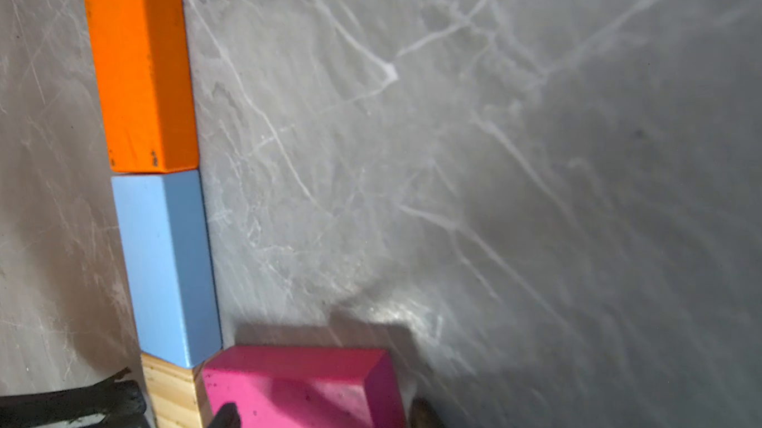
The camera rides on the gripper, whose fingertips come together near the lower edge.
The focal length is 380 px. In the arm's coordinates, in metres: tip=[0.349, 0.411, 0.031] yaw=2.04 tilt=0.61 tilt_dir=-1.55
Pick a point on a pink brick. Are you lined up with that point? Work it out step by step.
Pink brick: pixel (312, 416)
Where the gripper would land if it went straight down: (329, 423)
Offset right in the image ≈ -0.004 m
Offset up in the image ≈ 0.001 m
Image right, in the arm's axes = (cos(yaw), sin(yaw)) = (cos(2.04), sin(2.04)) = (-0.452, 0.892)
Image up, in the arm's axes = (-sin(yaw), cos(yaw)) = (-0.892, -0.452)
Move = offset right × image right + offset up × image up = -0.004 × (-0.452, 0.892) + 0.001 × (-0.892, -0.452) = (0.001, -0.004) m
Target = tip + move = (0.349, 0.411) + (0.001, -0.004) = (0.350, 0.407) m
Length of the move = √(0.001² + (-0.004)²) = 0.004 m
Lined up (within 0.02 m)? 0.004 < 0.02, so yes
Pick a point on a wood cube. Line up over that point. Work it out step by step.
Wood cube: pixel (174, 399)
Where the gripper would land if it went straight down: (329, 423)
Offset right in the image ≈ -0.063 m
Offset up in the image ≈ -0.018 m (as if seen from straight overhead; perspective puts the point's pixel above the landing spot)
Image right, in the arm's axes = (cos(yaw), sin(yaw)) = (cos(2.04), sin(2.04)) = (-0.452, 0.892)
Image up, in the arm's axes = (-sin(yaw), cos(yaw)) = (-0.892, -0.452)
Move = offset right × image right + offset up × image up = -0.063 × (-0.452, 0.892) + (-0.018) × (-0.892, -0.452) = (0.045, -0.048) m
Target = tip + move = (0.349, 0.411) + (0.045, -0.048) = (0.394, 0.363) m
Length of the move = √(0.045² + (-0.048)²) = 0.066 m
Lined up to begin with (within 0.02 m)? 0.066 ≥ 0.02, so no
